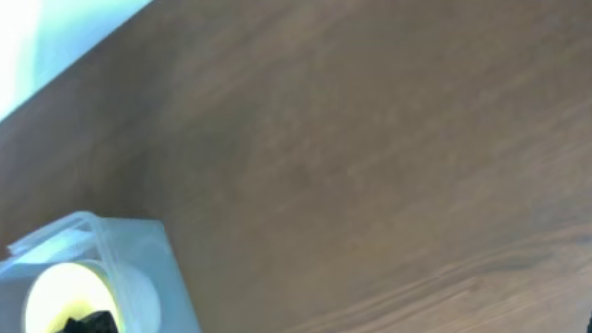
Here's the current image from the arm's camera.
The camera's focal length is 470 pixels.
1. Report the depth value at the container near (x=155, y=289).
460 millimetres.
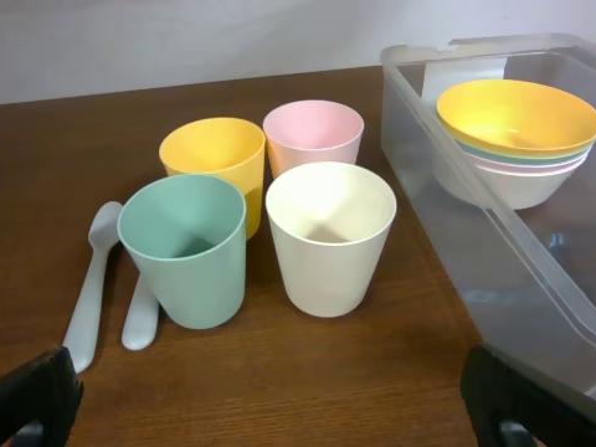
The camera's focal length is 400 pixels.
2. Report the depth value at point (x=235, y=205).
256 millimetres.
